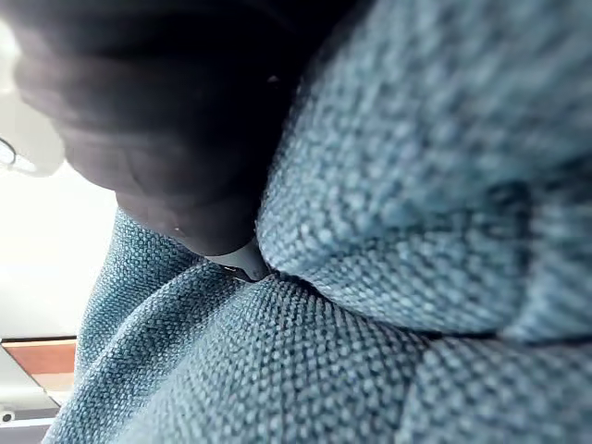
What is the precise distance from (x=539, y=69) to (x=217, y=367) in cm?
7.3

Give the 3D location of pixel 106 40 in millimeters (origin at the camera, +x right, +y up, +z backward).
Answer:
(-27, 29, -42)

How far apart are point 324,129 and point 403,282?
0.03m

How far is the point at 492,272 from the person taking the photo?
42mm

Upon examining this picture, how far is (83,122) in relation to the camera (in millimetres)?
49

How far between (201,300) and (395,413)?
0.06m

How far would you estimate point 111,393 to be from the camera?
0.274 ft

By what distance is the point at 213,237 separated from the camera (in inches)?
2.61

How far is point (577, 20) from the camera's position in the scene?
28mm

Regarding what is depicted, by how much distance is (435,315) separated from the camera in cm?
4.8

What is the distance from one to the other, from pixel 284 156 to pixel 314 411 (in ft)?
0.15

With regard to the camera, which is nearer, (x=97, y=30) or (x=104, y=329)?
(x=97, y=30)

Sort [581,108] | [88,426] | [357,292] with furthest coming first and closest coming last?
[88,426] → [357,292] → [581,108]

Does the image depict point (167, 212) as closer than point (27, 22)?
No

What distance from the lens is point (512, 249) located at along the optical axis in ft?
0.13

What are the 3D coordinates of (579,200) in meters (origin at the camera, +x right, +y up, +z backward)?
(0.039, 0.004, -0.037)

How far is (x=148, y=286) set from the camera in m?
0.10

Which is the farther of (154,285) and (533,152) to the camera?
(154,285)

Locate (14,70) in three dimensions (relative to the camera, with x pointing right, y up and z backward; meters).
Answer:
(-0.046, 0.027, -0.045)

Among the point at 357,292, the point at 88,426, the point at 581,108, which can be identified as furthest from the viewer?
the point at 88,426

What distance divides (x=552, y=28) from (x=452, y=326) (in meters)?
0.04

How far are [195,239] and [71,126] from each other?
0.03 meters

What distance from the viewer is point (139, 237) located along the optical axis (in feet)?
0.31
